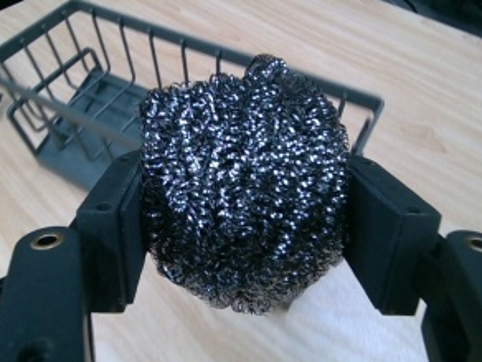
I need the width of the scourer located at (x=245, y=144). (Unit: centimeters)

I'd estimate 4.8 centimeters.

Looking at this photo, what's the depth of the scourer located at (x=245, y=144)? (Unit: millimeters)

Somewhere near 82 millimeters.

